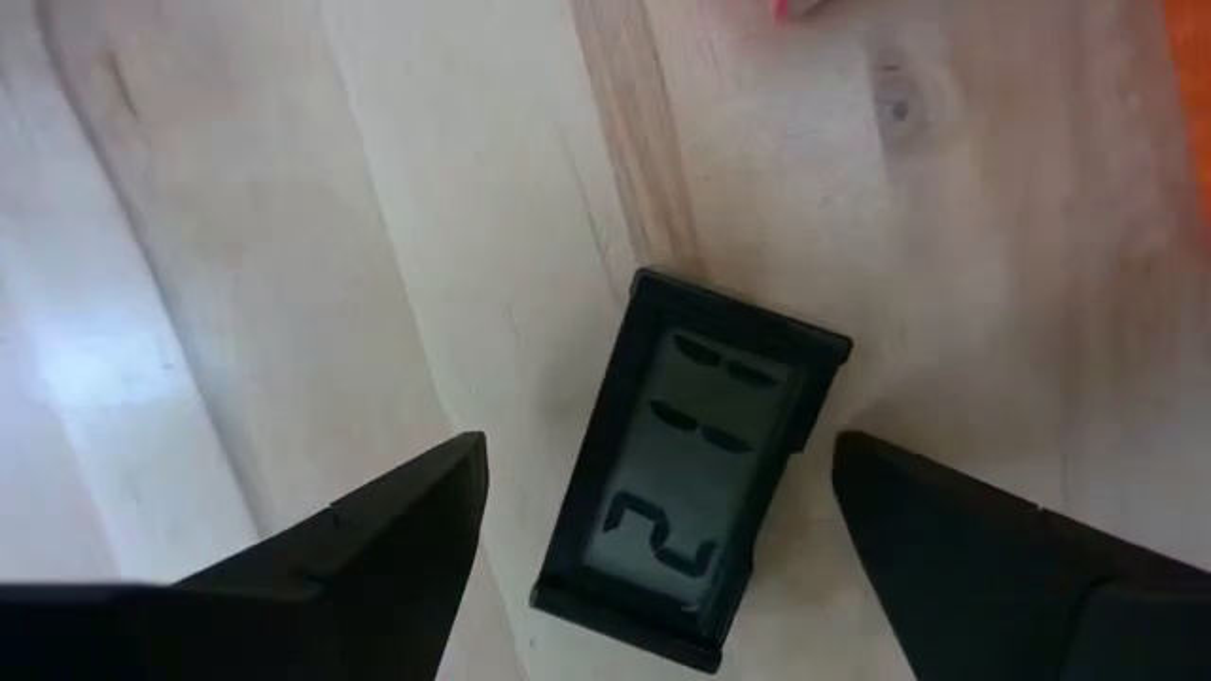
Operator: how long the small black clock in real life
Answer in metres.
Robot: 0.056
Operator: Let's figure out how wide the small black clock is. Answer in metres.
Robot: 0.030
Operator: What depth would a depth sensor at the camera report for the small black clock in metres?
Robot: 0.089
